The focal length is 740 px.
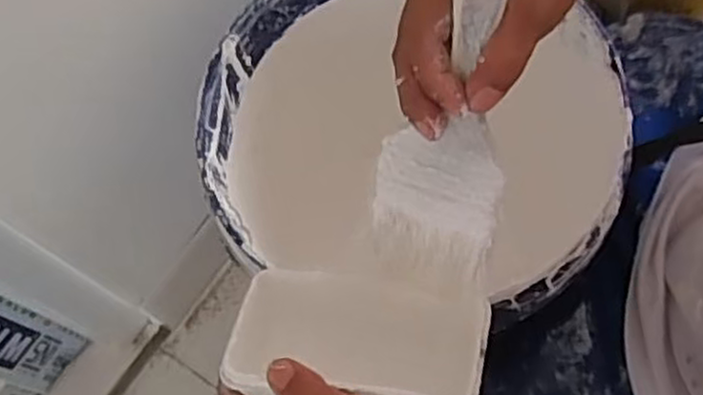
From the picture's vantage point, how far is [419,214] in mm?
427

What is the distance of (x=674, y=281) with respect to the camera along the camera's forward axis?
469mm

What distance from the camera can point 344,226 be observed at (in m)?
0.746

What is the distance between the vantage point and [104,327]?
0.814m

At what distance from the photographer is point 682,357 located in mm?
465

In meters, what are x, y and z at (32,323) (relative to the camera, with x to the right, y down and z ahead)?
(-0.308, 0.123, 0.729)

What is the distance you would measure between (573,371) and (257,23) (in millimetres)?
364

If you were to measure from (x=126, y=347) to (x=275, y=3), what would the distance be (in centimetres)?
44.4

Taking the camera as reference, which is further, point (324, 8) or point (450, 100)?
point (324, 8)

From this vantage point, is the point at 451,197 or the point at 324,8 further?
the point at 324,8

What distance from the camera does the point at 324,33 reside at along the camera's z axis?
2.151 ft

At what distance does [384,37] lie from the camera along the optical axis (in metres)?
0.673

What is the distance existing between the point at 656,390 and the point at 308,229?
367 mm

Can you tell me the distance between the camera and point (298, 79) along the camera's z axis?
677 mm

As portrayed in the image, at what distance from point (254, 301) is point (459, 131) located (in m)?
0.155

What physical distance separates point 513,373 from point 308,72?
317 mm

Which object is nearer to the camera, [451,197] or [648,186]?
[451,197]

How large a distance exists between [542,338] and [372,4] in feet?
1.032

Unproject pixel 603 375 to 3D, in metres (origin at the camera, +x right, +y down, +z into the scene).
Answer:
(0.185, 0.131, 0.537)

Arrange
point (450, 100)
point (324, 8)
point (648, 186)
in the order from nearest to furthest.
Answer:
point (450, 100), point (648, 186), point (324, 8)

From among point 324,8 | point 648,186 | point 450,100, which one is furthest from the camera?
point 324,8

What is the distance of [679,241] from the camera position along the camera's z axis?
1.584ft

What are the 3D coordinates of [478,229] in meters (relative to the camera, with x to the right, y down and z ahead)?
(0.071, 0.018, 0.414)
